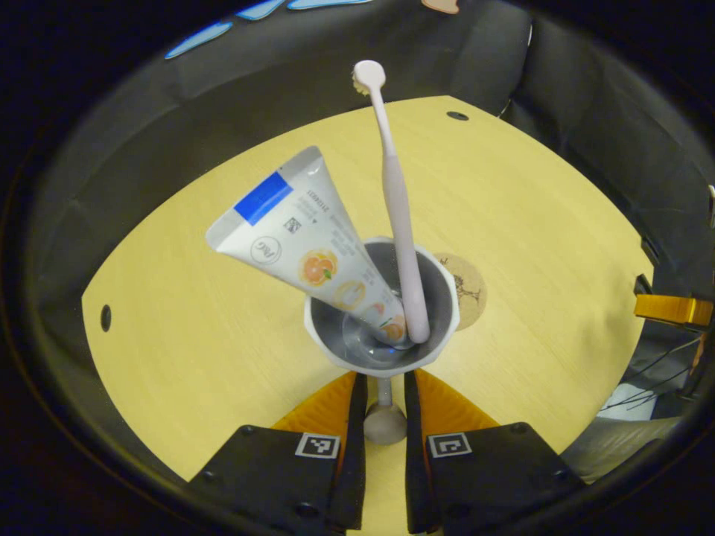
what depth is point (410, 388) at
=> 114 mm
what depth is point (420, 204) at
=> 299 mm
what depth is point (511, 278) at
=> 242 mm
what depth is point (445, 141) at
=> 368 mm
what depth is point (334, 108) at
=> 419 mm
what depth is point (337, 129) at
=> 402 mm
